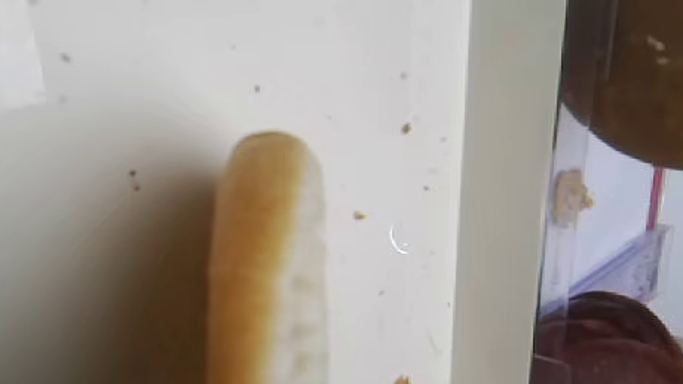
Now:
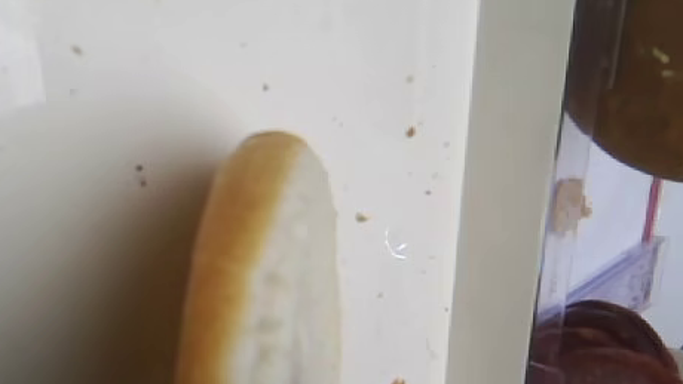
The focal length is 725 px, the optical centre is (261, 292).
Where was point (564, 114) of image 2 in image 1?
[561, 106]
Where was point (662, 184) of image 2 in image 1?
[665, 172]
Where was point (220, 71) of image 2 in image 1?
[211, 74]
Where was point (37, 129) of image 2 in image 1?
[29, 137]
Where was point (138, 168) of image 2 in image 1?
[132, 173]
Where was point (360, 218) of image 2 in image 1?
[357, 216]
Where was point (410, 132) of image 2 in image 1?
[406, 128]
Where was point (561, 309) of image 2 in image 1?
[565, 301]
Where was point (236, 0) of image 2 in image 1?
[225, 2]
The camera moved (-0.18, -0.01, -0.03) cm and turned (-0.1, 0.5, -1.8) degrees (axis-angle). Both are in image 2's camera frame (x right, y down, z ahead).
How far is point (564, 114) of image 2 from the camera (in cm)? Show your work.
Match in image 1: (561, 106)
Lens distortion: small
Corrected for the turn = (561, 106) rotated by (0.1, -0.5, 1.8) degrees = (559, 115)
Shift in x = 559 - 564 = -5 px, too small to triangulate
Depth by eye ≈ 21.0 cm
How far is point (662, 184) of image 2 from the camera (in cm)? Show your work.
Match in image 1: (665, 172)
Lens distortion: small
Corrected for the turn = (665, 172) rotated by (0.1, -0.5, 1.8) degrees = (660, 184)
Shift in x = 660 - 662 = -2 px, too small to triangulate
Depth by eye ≈ 37.2 cm
